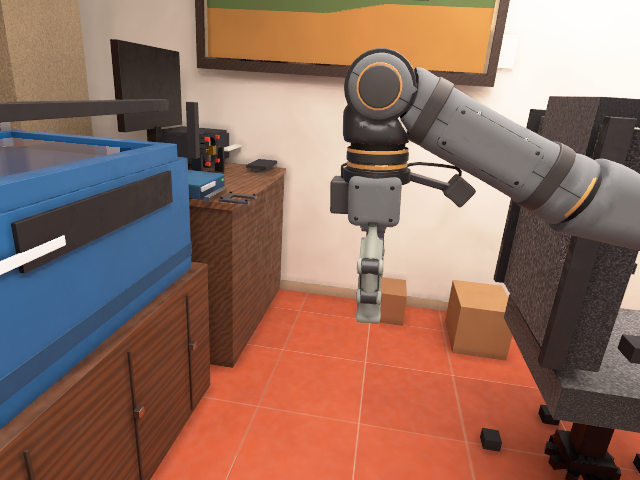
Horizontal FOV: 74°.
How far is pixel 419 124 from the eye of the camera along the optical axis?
40.0 cm

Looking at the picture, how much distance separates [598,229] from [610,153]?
61.2 cm

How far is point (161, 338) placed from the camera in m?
1.317

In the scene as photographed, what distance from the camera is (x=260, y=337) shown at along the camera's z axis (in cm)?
215.6

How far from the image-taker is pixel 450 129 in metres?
0.398

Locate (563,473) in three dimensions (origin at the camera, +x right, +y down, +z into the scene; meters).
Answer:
(0.841, 0.806, 1.479)

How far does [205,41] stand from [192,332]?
1.549 metres

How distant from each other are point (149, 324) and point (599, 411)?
1.221 metres

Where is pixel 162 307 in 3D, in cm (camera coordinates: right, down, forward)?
(-47.9, 20.5, 130.1)

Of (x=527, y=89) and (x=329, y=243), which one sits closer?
(x=527, y=89)

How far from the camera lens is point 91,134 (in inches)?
92.42

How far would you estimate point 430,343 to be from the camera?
7.235 ft

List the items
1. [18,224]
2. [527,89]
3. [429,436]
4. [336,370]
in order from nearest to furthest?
[18,224] → [429,436] → [336,370] → [527,89]

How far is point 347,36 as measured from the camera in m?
2.119

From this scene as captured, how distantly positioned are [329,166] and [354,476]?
5.091 feet

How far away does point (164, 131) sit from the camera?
7.192ft

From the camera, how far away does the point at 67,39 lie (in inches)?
82.72

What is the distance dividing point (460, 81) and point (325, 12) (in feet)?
2.437

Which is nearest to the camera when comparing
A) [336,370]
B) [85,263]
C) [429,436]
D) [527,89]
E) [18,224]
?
[18,224]

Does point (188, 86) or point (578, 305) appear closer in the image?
point (578, 305)

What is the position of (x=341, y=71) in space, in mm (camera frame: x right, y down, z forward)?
(109, -852, 2165)

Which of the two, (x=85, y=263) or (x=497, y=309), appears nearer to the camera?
(x=85, y=263)

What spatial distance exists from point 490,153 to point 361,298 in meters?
0.183
